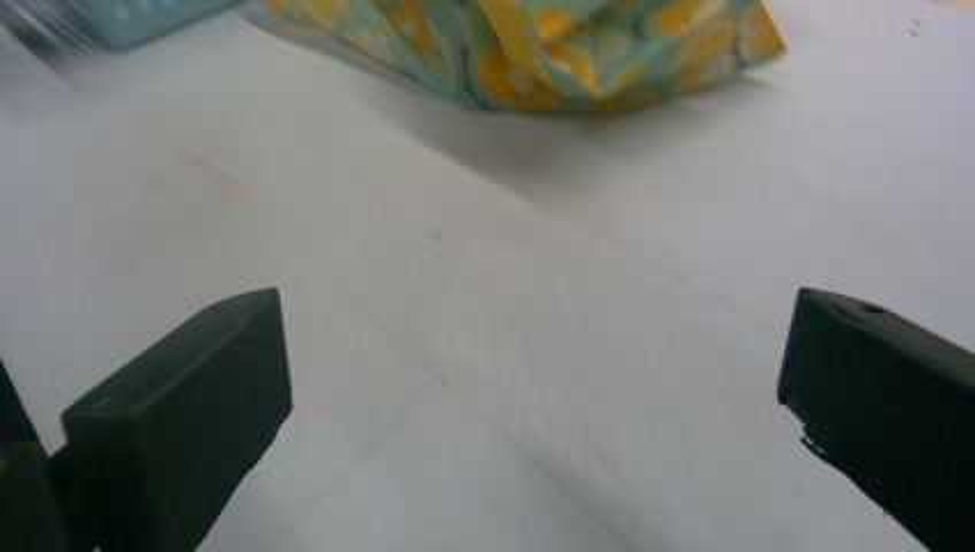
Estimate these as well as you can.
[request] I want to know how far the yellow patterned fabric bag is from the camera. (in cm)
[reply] ~20.3 cm
